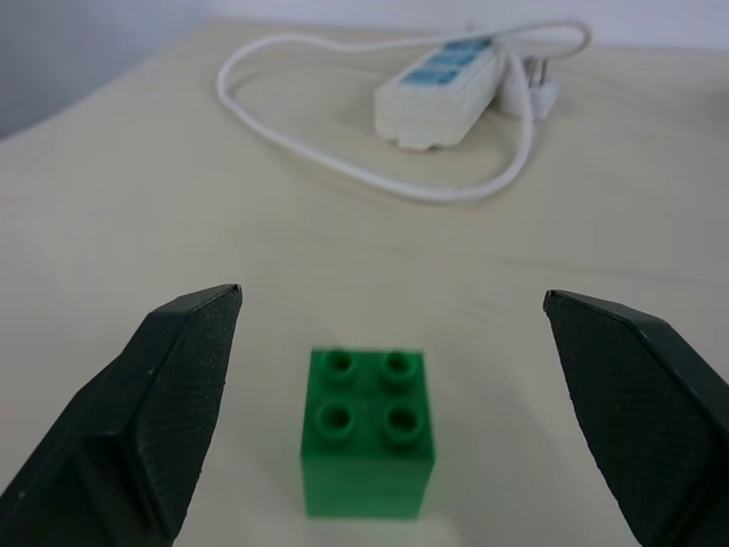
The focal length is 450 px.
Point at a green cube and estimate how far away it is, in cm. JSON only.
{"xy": [369, 431], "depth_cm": 11.1}
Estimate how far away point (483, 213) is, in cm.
24.5
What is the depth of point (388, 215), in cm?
24.5
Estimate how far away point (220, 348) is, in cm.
8.9
